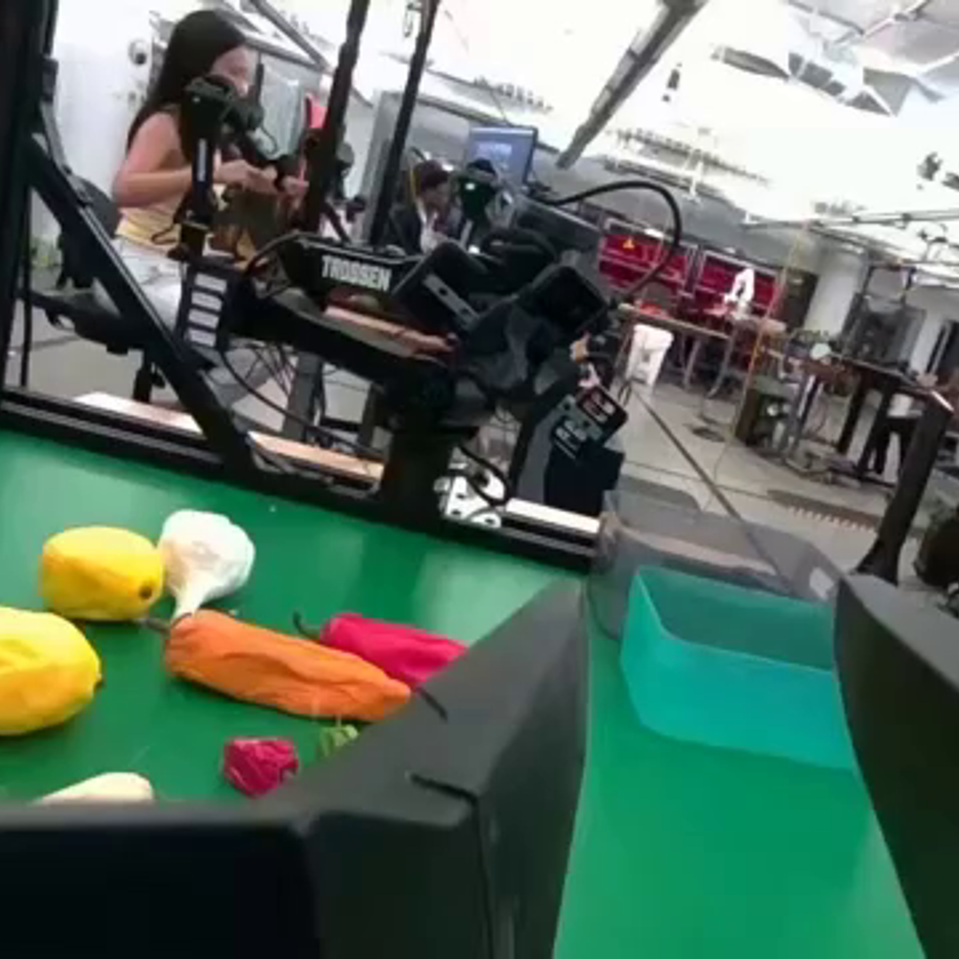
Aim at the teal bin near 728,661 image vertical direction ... Down.
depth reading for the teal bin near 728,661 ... 20.4 in.
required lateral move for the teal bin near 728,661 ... Right.
